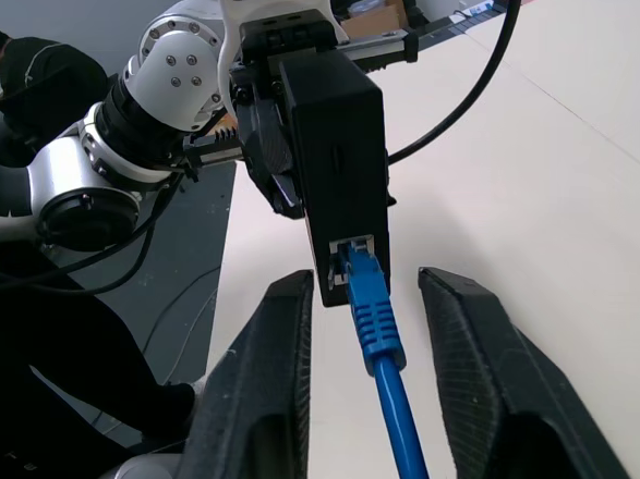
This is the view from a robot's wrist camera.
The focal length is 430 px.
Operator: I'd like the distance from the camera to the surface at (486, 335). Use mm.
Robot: 68 millimetres
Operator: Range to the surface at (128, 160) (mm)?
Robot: 270 millimetres
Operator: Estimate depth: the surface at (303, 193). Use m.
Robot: 0.112 metres
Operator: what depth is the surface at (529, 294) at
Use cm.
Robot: 29.1 centimetres
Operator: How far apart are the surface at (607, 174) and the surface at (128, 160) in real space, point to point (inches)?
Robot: 14.1 inches
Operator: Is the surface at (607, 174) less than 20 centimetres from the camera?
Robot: nope
